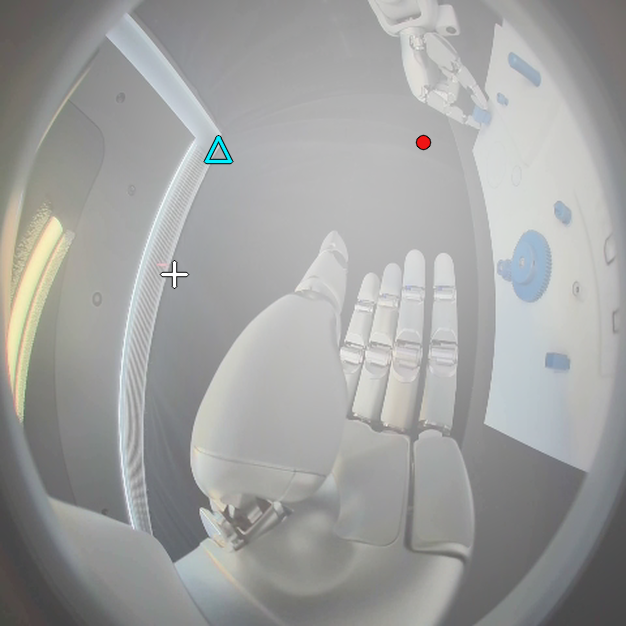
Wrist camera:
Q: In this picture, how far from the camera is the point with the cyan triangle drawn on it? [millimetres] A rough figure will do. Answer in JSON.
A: {"value_mm": 1127}
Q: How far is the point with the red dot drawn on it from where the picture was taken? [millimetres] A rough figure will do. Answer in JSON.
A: {"value_mm": 630}
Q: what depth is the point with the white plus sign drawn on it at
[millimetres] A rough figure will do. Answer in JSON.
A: {"value_mm": 905}
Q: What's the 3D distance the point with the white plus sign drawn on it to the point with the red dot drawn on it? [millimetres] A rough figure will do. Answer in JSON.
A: {"value_mm": 1530}
